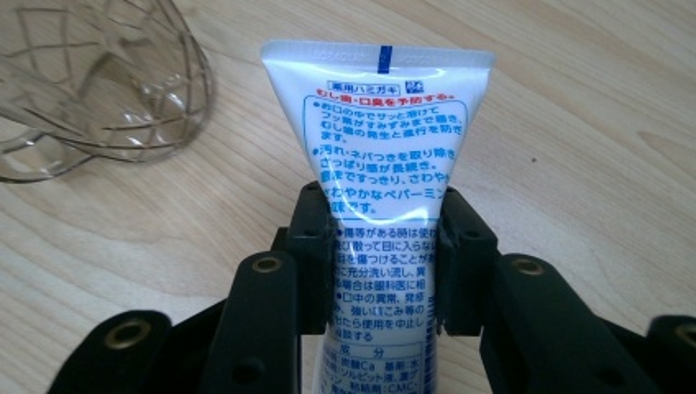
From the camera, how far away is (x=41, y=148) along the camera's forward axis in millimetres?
166

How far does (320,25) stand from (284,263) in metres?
0.148

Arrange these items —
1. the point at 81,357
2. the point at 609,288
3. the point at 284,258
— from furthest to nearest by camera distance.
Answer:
1. the point at 609,288
2. the point at 284,258
3. the point at 81,357

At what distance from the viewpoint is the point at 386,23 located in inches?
7.12

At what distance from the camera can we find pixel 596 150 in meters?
0.163

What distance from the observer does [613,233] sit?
0.508 feet

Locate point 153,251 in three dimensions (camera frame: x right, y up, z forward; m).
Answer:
(-0.085, -0.024, 0.157)

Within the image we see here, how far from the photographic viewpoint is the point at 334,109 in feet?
0.279

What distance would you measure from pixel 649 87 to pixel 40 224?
0.959 ft

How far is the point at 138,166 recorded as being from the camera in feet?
0.543

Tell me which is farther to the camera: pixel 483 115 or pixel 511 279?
pixel 483 115

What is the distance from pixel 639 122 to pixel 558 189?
0.175ft

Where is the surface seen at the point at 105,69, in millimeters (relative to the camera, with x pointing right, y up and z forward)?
(-115, 61, 169)

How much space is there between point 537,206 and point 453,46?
88 mm

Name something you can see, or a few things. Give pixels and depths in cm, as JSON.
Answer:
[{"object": "white tube", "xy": [378, 164], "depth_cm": 8.3}]

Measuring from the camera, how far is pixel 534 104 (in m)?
0.169

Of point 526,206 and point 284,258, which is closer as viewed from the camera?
point 284,258

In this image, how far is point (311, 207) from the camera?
8.9 cm
